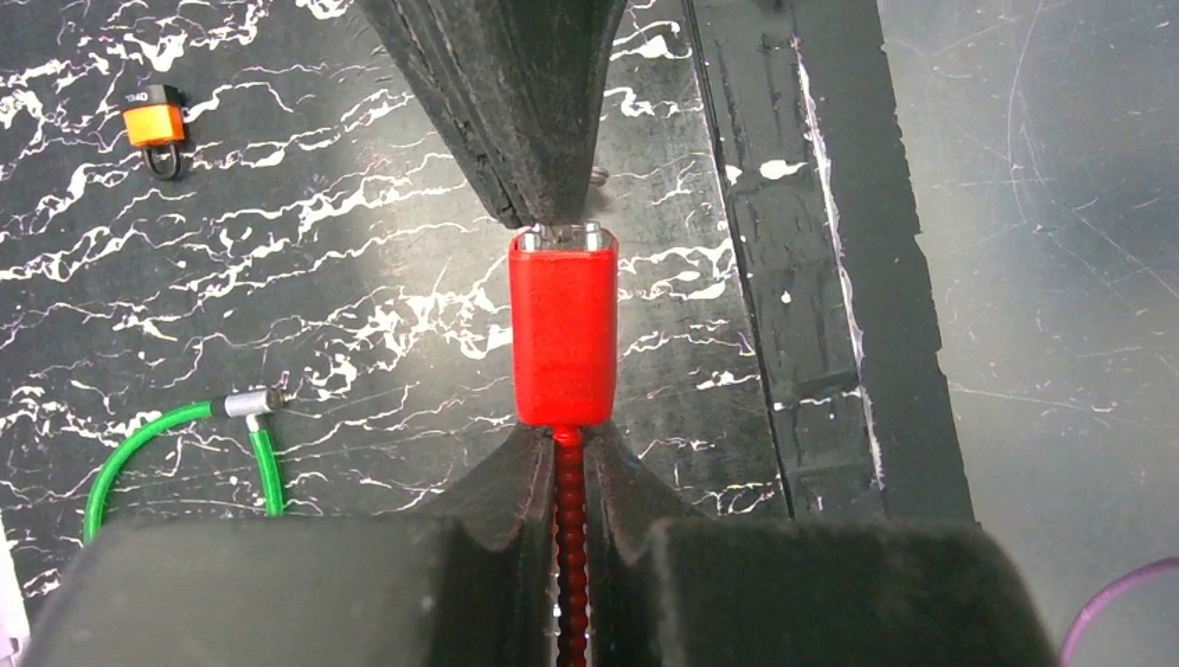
I'm trying to figure out if the red lock or the orange padlock is closer to the camera. Which? Reply in plain English.
Looking at the red lock and the orange padlock, what sits nearer the lens is the red lock.
Please check if the red lock's width goes beyond 3 cm. Yes or no?
No
What's the real length of the orange padlock, longest dimension? Roughly is fine. Reply in plain English.
The span of the orange padlock along its longest direction is 7 cm.
how wide would u say the orange padlock is
Roughly is fine. Reply in plain English.
Edge to edge, the orange padlock spans 5 cm.
What does the red lock measure lengthwise? Roughly is fine. Reply in plain English.
The length of the red lock is about 3 cm.
